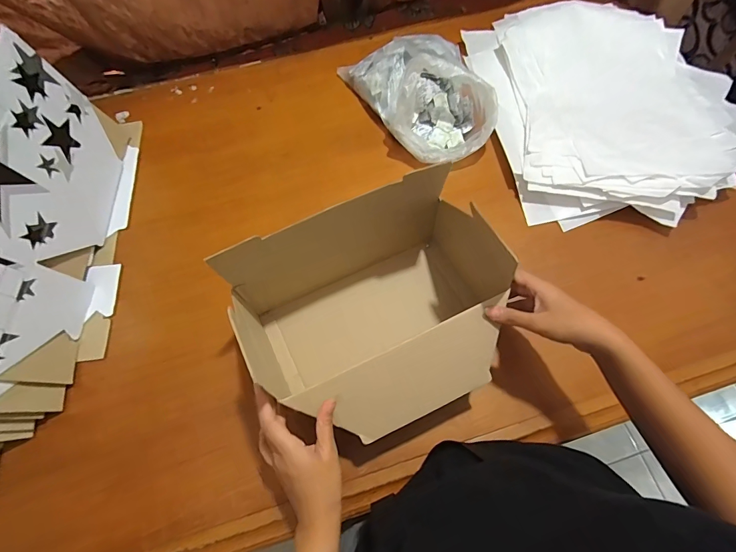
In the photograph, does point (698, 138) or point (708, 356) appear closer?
point (708, 356)

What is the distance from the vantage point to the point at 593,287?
54.5 cm

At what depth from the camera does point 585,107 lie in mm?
595

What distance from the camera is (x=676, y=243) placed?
0.55 meters

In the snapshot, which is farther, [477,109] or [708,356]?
[477,109]

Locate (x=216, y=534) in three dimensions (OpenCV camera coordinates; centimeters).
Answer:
(-17.4, 29.7, 43.1)

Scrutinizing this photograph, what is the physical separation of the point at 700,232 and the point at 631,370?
0.36 meters

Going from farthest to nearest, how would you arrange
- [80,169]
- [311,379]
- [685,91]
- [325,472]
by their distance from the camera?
[685,91]
[80,169]
[311,379]
[325,472]

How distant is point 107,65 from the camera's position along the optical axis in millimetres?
844

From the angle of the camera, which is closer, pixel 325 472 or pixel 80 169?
pixel 325 472

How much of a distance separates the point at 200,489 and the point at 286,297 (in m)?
0.26

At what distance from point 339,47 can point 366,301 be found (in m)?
0.51

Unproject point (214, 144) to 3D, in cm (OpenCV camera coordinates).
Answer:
(-26.5, -22.8, 64.7)

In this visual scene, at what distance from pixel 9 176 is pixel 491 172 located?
652 millimetres

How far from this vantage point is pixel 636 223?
55.1 cm

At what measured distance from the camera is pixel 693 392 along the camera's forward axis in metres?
0.49

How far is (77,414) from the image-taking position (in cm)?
48.8

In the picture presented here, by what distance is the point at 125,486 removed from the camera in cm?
45.8

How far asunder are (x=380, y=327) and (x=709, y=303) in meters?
0.46

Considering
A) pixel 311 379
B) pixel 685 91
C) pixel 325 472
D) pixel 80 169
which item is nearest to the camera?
pixel 325 472

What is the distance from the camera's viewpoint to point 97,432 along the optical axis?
19.02 inches

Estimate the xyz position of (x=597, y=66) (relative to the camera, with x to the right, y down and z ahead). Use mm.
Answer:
(379, -347, 619)

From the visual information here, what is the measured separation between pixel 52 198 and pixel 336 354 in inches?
16.95
